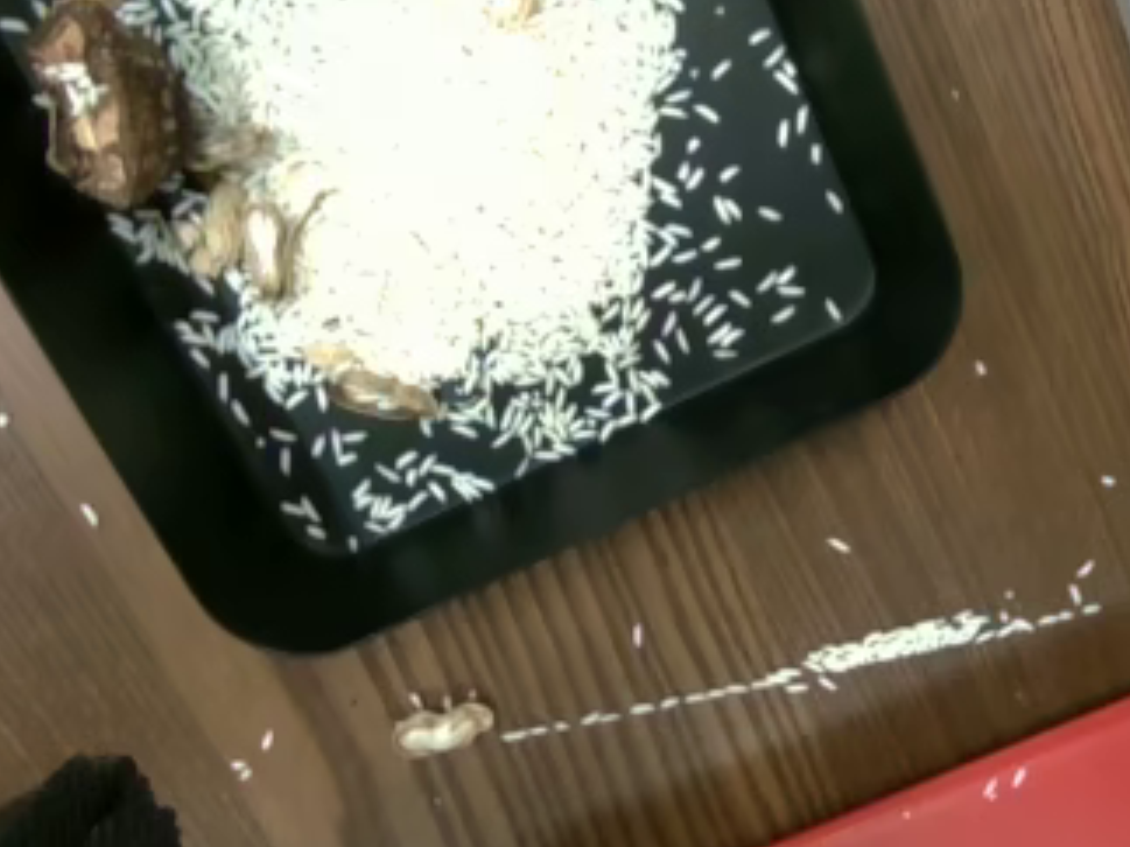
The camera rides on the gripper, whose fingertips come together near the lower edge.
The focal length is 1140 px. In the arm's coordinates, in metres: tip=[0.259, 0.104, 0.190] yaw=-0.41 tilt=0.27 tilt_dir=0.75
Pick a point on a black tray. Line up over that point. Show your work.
Black tray: at (299, 589)
Where the gripper would land: (626, 383)
Error right in the image ≈ -0.082 m
Error up in the image ≈ -0.051 m
Image right, in the arm's axes = (cos(yaw), sin(yaw)) = (cos(-0.41), sin(-0.41)) = (0.917, -0.399)
Image up, in the arm's axes = (-sin(yaw), cos(yaw)) = (0.399, 0.917)
Move = error right × image right + error up × image up = -0.082 × (0.917, -0.399) + (-0.051) × (0.399, 0.917) = (-0.096, -0.014) m
Goal = tip + move = (0.259, 0.104) + (-0.096, -0.014) = (0.163, 0.090) m
Distance to move = √((-0.096)² + (-0.014)²) = 0.097 m
Lined up to begin with (within 0.02 m)? 0.097 ≥ 0.02, so no
